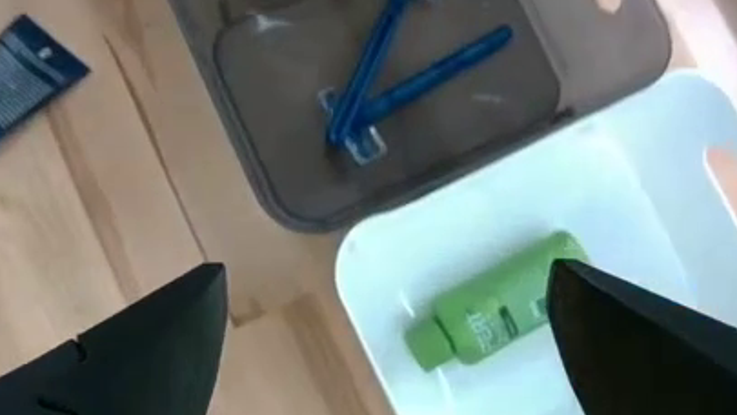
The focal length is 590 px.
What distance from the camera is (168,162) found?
303 millimetres

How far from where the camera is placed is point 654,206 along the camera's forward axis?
1.099 ft

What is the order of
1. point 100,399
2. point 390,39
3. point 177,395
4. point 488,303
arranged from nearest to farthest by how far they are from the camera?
point 100,399 < point 177,395 < point 488,303 < point 390,39

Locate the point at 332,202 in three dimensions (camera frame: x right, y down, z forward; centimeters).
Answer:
(-1.9, -0.3, 31.1)

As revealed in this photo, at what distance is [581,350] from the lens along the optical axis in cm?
10.6

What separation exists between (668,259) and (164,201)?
0.901ft

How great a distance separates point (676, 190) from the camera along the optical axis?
12.41 inches

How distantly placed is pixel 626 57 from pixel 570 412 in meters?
0.181

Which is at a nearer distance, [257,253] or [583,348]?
[583,348]

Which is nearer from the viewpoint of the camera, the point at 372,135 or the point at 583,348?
the point at 583,348

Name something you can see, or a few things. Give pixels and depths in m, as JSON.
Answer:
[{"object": "grey bin", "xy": [401, 70], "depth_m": 0.324}, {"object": "green bottle", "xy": [504, 315], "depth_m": 0.288}, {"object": "white bin", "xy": [712, 215], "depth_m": 0.300}]

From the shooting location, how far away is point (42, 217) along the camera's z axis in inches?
11.43

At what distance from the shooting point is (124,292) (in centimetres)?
29.2

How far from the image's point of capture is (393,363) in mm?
303

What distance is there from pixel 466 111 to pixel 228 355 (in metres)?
0.180

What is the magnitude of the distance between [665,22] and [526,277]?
0.428ft

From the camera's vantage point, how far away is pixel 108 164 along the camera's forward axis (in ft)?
0.979

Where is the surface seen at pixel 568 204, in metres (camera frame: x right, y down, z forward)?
(0.109, -0.002, 0.329)
